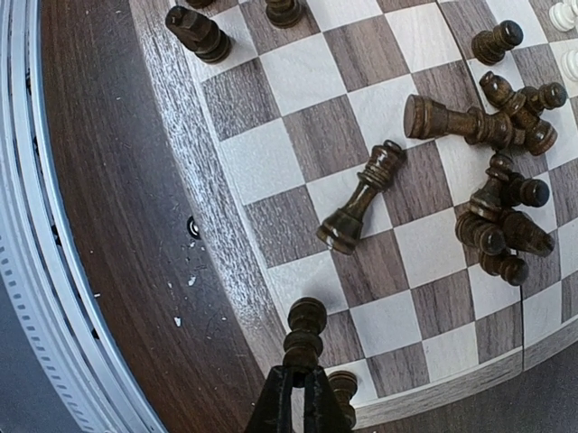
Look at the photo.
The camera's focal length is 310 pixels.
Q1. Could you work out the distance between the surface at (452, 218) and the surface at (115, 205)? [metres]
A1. roughly 0.189 meters

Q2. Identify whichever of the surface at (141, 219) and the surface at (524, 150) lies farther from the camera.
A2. The more distant is the surface at (141, 219).

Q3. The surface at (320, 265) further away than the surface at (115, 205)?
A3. no

